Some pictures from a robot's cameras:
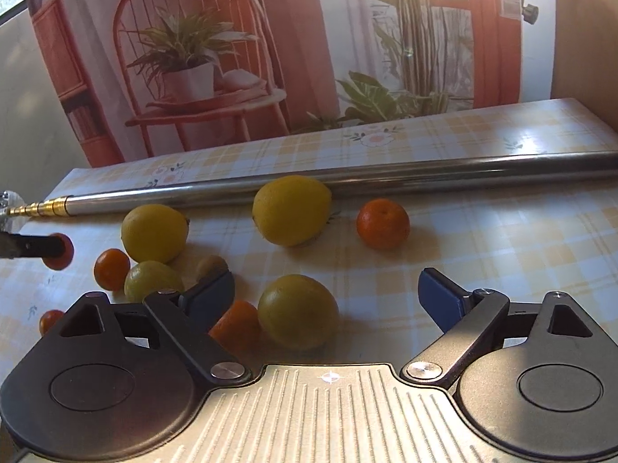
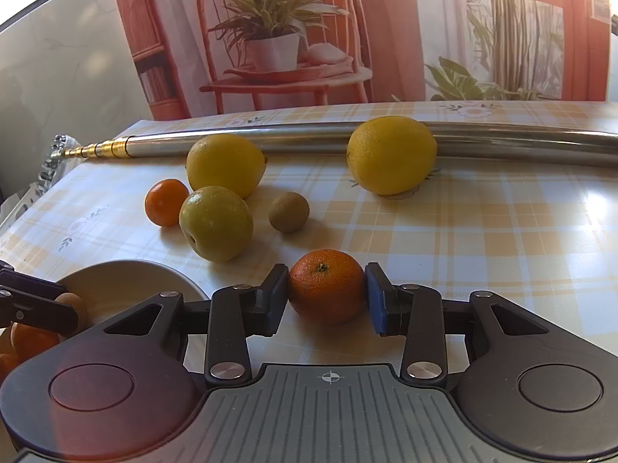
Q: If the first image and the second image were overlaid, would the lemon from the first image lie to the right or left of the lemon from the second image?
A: left
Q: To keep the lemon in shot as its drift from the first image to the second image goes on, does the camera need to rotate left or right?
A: right
